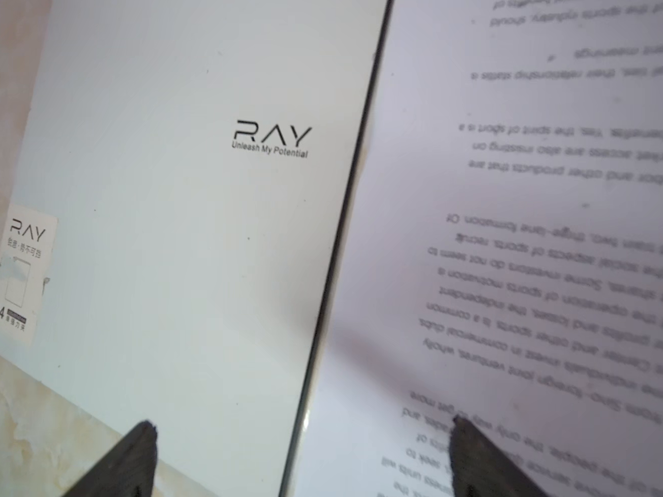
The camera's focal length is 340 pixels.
- How far away from the viewer does the surface at 73,342 sit? No need to be exact.
- approximately 20 centimetres
- What's the camera's distance to the surface at 594,195? No need to be exact.
- approximately 11 centimetres
- Estimate the true distance between the surface at 594,195 and the surface at 73,342. No need to be exact.
- approximately 27 centimetres
- From this vantage point, how far off is the surface at 74,426? No need to be exact.
- approximately 20 centimetres
- What is the distance between the camera and the surface at 629,442? No need to be exact.
- approximately 11 centimetres
- please estimate depth for the surface at 65,257
No need to be exact.
- approximately 21 centimetres
- The surface at 23,347 nearer to the lens than the surface at 441,150? Yes or no?
- no
